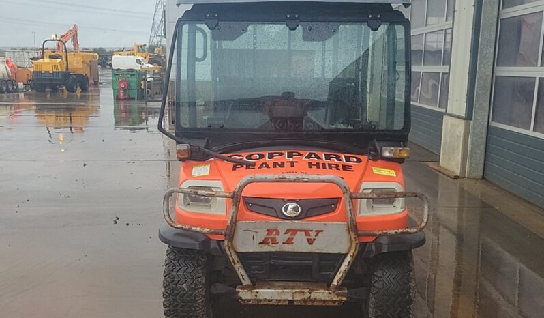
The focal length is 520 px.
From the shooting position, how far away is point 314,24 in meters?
3.69

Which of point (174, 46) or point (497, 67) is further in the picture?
point (497, 67)

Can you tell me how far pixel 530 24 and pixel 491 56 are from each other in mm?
980

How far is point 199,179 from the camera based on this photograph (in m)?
3.35

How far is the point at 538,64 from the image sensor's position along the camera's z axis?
6859 millimetres

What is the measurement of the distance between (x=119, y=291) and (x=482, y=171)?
20.4ft

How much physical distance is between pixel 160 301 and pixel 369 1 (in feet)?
9.08

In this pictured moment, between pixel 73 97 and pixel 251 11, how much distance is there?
81.4 feet

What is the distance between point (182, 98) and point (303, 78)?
891 millimetres

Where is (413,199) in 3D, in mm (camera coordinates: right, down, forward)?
(1987, 570, 7254)

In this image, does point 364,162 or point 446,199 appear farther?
point 446,199

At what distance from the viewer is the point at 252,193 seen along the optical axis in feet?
10.3

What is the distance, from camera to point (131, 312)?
12.9 ft

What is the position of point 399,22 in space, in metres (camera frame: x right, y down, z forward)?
(0.91, -0.97, 3.70)

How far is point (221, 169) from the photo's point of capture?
3396 mm

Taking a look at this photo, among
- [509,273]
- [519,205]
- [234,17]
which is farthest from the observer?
[519,205]

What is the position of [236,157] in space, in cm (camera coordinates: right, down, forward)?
(-24, -1, 348)

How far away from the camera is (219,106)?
377 centimetres

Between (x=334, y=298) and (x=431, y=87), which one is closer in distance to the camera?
(x=334, y=298)

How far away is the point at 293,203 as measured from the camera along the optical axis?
3.09 m

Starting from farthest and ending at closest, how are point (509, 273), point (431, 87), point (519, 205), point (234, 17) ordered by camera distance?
point (431, 87) → point (519, 205) → point (509, 273) → point (234, 17)

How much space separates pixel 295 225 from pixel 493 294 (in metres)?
2.24

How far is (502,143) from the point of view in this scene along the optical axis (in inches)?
305
